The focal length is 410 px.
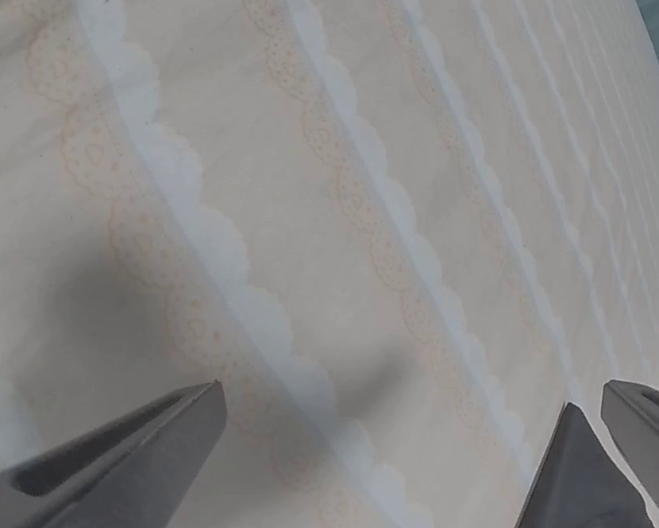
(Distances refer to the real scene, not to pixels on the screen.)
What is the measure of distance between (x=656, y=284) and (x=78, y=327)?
595mm

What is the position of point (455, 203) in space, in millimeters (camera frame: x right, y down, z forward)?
(62, -30, 198)

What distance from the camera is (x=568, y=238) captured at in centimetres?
27.4

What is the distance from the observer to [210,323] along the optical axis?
0.414 ft

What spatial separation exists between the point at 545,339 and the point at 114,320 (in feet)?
0.77

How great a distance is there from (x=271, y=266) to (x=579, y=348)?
0.25 m

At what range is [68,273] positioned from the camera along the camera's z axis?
0.341 feet

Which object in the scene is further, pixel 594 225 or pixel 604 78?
pixel 604 78

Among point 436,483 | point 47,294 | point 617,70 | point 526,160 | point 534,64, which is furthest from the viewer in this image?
point 617,70

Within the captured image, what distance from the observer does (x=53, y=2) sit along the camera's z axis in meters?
0.10

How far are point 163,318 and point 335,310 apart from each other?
0.197 ft

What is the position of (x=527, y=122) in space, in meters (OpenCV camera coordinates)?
(0.137, -0.098, 0.254)

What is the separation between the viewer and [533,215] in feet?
0.80

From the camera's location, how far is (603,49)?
41.8cm

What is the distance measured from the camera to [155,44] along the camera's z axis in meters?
0.12

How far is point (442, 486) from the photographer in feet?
0.58

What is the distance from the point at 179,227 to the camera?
12.2cm

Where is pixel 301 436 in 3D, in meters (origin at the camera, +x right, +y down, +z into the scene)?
(-0.011, 0.059, 0.140)

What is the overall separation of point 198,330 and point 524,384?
18.6 cm

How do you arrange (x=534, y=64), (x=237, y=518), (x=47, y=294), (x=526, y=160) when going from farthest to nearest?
(x=534, y=64)
(x=526, y=160)
(x=237, y=518)
(x=47, y=294)

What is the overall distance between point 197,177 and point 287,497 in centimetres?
10.8

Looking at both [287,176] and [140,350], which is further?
[287,176]

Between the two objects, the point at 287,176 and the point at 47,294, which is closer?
the point at 47,294
